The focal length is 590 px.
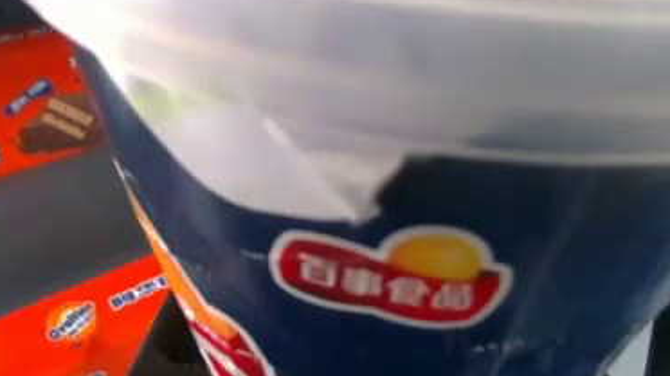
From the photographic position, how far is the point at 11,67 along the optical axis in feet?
1.301

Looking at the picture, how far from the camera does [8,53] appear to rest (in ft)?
1.285

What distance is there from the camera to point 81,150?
486 mm

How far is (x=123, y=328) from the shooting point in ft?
0.861

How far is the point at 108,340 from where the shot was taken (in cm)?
25.8

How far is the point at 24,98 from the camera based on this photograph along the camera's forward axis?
417mm

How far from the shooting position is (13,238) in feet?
1.340

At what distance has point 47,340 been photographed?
0.252 metres

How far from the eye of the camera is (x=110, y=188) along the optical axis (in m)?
0.467
